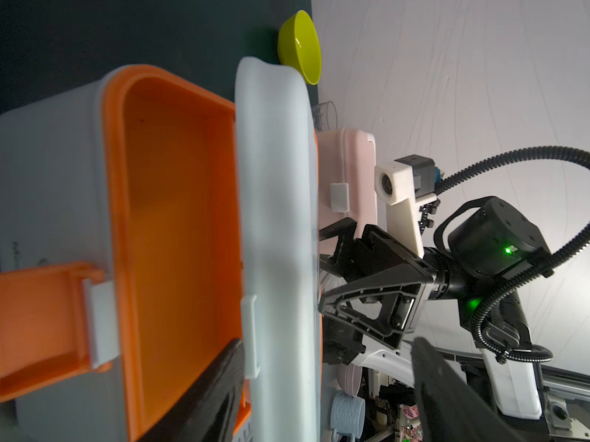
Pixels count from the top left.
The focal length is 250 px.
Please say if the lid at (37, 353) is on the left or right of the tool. left
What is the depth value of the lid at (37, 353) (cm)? 9.4 centimetres
